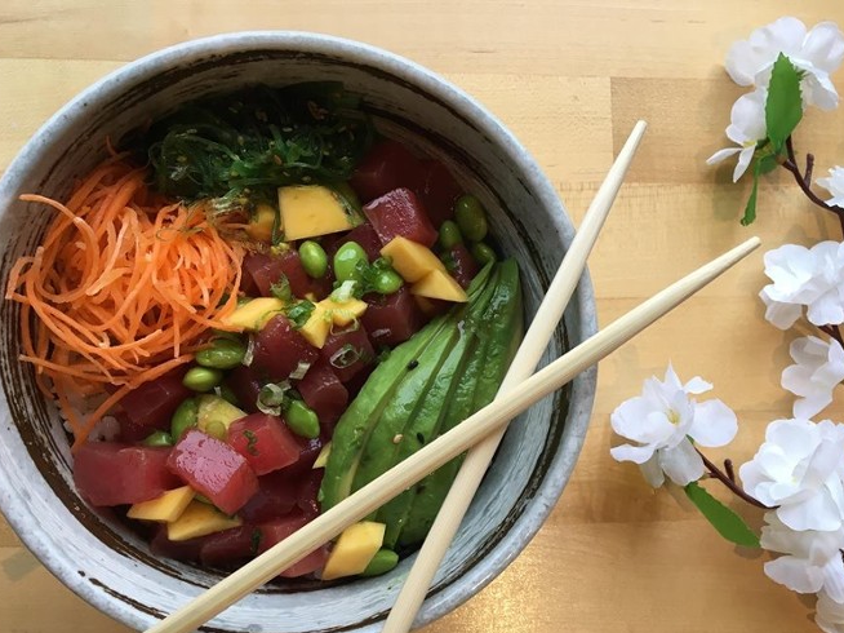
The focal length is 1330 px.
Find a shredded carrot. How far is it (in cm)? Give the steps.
Position in the image: (119, 291)
Endpoints: (57, 402), (170, 203)
Span in the image = √((170 − 57)² + (402 − 203)²) = 229 px
True span ≈ 6.6 cm
Distance = focal length × true span / span in the image = 1330 × 6.6 / 229 = 38.3 cm
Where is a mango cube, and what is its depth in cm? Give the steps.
Position in the image: (199, 522)
Endpoints: (168, 527), (236, 518)
Span in the image = √((236 − 168)² + (527 − 518)²) = 69 px
True span ≈ 2.0 cm
Distance = focal length × true span / span in the image = 1330 × 2.0 / 69 = 38.6 cm
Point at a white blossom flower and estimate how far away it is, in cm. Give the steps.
Position in the image: (671, 428)
Endpoints: (612, 450), (728, 408)
Span in the image = √((728 − 612)² + (450 − 408)²) = 123 px
True span ≈ 4.0 cm
Distance = focal length × true span / span in the image = 1330 × 4.0 / 123 = 43.3 cm
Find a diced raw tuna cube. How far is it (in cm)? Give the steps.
Position in the image: (121, 473)
Endpoints: (74, 472), (178, 478)
Span in the image = √((178 − 74)² + (478 − 472)²) = 104 px
True span ≈ 3.0 cm
Distance = focal length × true span / span in the image = 1330 × 3.0 / 104 = 38.4 cm
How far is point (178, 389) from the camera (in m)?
0.394
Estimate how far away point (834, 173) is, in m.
0.453
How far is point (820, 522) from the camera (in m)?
0.430
